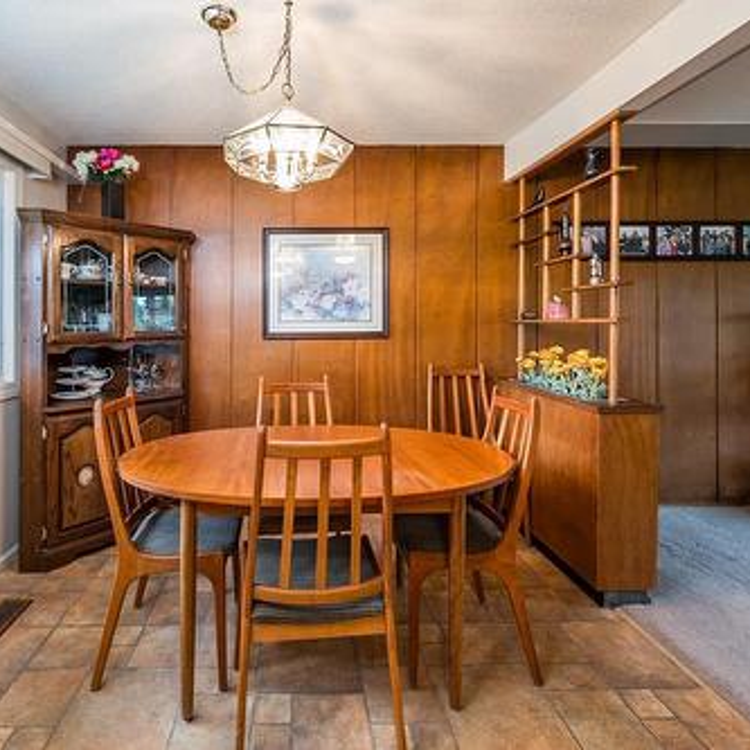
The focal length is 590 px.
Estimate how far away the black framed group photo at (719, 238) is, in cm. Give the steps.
Edges: (698, 240), (737, 240)
True span ≈ 27.3 cm
Span in pixels = 737 − 698 = 39 px
Depth = focal length × true span / span in pixels = 590 × 27.3 / 39 = 413.0 cm
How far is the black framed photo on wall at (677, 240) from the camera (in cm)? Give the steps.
Edges: (655, 238), (694, 238)
True span ≈ 27.8 cm
Span in pixels = 694 − 655 = 39 px
Depth = focal length × true span / span in pixels = 590 × 27.8 / 39 = 420.6 cm
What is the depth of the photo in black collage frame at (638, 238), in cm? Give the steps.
Edges: (635, 222), (635, 259)
True span ≈ 25.7 cm
Span in pixels = 259 − 222 = 37 px
Depth = focal length × true span / span in pixels = 590 × 25.7 / 37 = 409.8 cm
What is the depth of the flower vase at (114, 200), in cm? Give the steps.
Edges: (113, 181), (113, 218)
True span ≈ 22.7 cm
Span in pixels = 218 − 181 = 37 px
Depth = focal length × true span / span in pixels = 590 × 22.7 / 37 = 362.0 cm
